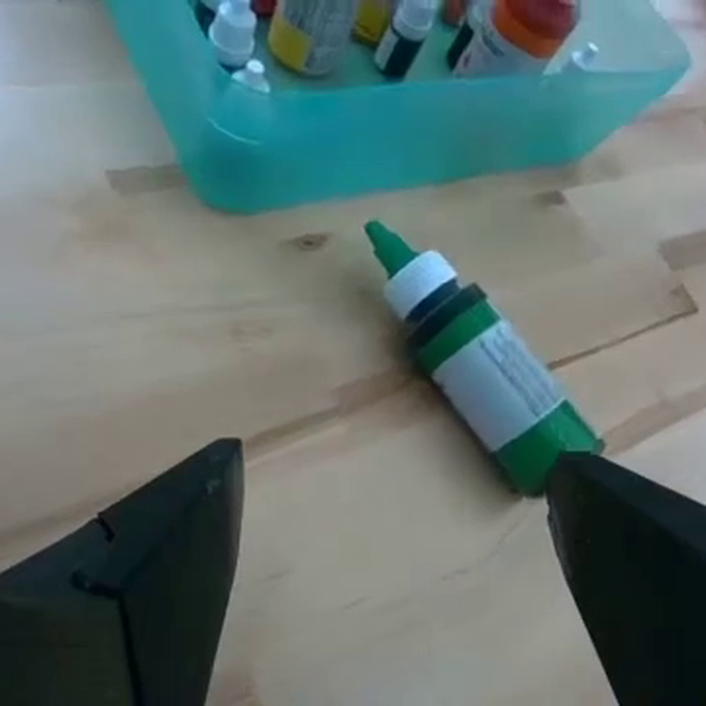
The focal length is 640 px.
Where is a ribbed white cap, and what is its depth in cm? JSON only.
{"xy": [428, 271], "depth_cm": 23.3}
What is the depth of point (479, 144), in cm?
28.5
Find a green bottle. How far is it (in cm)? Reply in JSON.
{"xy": [503, 389], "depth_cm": 22.0}
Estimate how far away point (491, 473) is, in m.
0.24
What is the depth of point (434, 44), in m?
0.35
